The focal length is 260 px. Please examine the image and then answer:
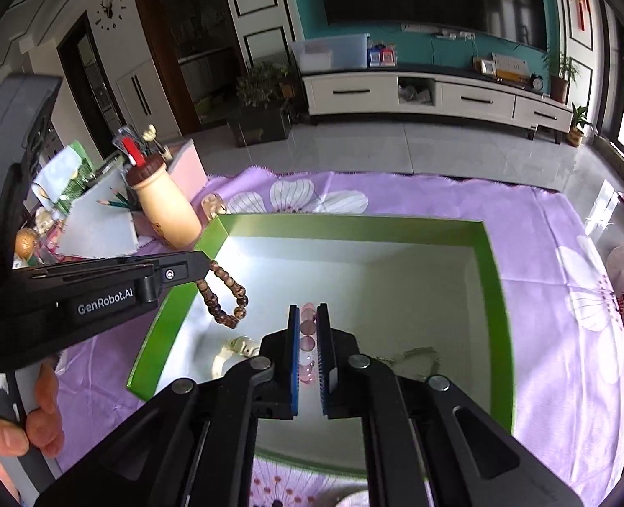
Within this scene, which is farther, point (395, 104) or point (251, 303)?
point (395, 104)

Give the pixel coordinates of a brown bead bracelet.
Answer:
(226,295)

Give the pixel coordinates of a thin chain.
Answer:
[417,352]

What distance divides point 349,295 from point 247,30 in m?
2.086

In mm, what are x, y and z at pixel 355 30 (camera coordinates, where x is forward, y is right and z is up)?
(1262, 304, 1533)

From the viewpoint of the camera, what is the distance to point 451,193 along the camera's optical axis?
13.31 inches

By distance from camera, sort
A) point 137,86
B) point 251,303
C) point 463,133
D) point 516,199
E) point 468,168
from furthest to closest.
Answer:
point 137,86 → point 463,133 → point 468,168 → point 516,199 → point 251,303

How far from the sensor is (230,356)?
214 millimetres

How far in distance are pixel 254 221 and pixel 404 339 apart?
0.190m

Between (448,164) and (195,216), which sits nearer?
(195,216)

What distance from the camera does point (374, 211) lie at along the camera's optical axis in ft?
1.117

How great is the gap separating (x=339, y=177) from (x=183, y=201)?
0.805 ft

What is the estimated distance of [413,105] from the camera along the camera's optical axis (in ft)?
4.469

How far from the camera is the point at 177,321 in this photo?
8.49 inches

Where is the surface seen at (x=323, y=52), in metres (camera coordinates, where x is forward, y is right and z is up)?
(1.242, 0.074, 1.242)

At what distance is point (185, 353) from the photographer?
0.736 feet

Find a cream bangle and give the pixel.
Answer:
[234, 351]

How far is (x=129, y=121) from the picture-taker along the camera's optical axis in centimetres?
211.7

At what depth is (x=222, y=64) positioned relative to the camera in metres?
2.633

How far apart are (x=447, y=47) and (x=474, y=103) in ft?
1.605
